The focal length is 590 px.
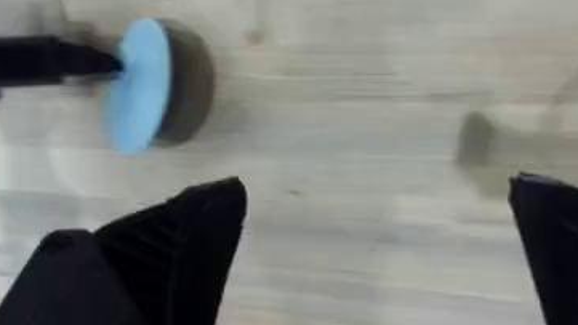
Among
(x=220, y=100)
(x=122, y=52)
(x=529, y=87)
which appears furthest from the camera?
(x=122, y=52)

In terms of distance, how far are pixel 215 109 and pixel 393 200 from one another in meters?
0.173

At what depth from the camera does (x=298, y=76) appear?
1.545 ft

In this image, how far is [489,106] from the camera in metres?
0.403

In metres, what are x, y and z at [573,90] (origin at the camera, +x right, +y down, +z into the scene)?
(0.193, -0.049, 0.375)

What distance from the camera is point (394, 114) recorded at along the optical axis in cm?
43.7

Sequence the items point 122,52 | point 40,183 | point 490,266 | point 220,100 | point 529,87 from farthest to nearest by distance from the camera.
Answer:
point 40,183
point 122,52
point 220,100
point 490,266
point 529,87

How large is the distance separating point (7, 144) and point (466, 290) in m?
0.473

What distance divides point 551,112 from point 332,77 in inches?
6.59

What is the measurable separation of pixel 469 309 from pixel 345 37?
22.8 cm

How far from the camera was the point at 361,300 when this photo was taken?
47.2 cm

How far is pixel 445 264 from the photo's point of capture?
43.4 cm

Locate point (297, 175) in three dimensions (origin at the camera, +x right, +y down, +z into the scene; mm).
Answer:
(7, 10, 484)

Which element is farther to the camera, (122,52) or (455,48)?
(122,52)

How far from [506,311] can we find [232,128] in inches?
10.39

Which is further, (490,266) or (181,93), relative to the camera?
(181,93)

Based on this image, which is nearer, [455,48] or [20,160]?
[455,48]

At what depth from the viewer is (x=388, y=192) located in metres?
0.448

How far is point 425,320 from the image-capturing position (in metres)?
0.448

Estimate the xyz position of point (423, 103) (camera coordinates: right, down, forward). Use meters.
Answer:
(0.100, -0.044, 0.426)

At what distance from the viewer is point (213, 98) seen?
51.1 centimetres

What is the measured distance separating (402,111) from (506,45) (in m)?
0.090

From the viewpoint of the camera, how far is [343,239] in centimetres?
47.2
